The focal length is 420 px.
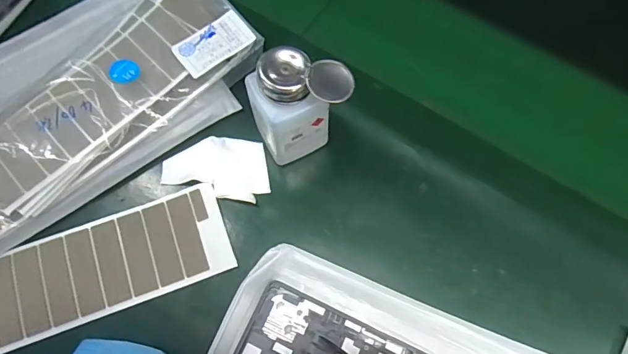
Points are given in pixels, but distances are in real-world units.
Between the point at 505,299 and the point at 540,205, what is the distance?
0.295ft

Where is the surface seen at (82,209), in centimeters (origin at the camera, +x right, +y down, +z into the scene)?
(-20.0, 2.8, 36.5)

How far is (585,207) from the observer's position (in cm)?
36.7

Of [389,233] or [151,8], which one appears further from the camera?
[151,8]

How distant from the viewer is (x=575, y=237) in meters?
0.358

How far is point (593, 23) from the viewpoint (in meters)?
0.529

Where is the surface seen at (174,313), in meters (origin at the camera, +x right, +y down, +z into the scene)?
(-0.112, 0.109, 0.339)

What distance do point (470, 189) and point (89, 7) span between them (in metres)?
0.408

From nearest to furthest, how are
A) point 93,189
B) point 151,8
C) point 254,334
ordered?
point 254,334 < point 93,189 < point 151,8

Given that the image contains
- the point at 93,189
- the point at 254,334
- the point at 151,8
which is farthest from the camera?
the point at 151,8

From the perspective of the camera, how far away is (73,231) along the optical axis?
35.7 centimetres

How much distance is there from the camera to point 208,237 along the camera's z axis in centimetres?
35.8

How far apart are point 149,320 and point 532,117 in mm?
387

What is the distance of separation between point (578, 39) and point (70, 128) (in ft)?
1.945

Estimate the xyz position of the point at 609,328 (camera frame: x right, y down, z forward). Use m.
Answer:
(0.233, 0.119, 0.332)

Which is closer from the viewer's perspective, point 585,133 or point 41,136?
point 41,136

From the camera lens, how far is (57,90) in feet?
1.246

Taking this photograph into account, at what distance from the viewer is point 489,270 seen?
1.157 ft

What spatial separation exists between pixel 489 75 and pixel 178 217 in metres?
0.328

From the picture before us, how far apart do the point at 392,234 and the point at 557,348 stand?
15.2 cm

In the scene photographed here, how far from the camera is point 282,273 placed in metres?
0.345

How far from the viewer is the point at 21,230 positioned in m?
0.350

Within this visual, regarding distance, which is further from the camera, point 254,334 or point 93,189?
point 93,189
